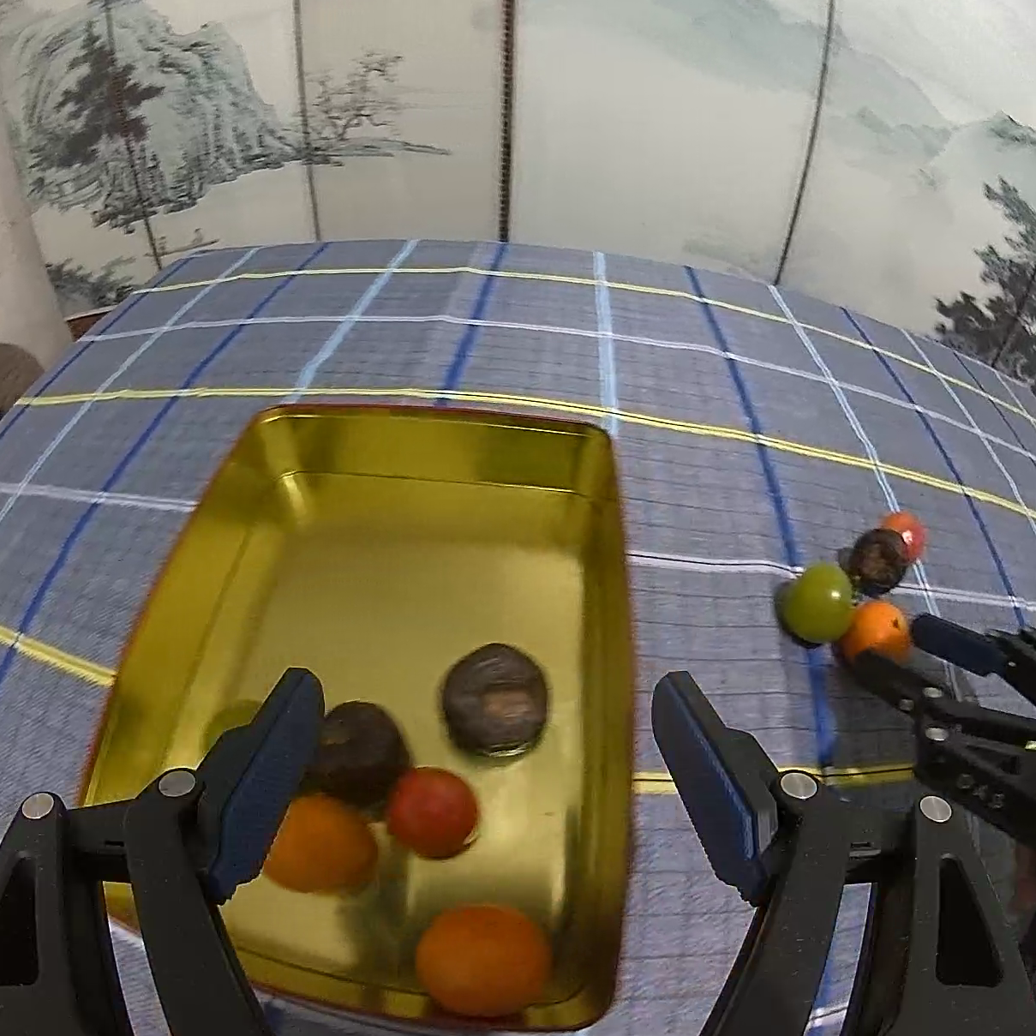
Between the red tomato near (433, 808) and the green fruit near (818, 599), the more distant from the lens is the green fruit.
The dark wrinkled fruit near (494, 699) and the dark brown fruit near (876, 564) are 21.3 centimeters apart.
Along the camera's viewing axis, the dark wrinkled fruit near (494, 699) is 17.4 centimeters out.
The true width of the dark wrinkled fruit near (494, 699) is 3.7 centimeters.
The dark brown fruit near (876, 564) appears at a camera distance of 22.2 centimeters.
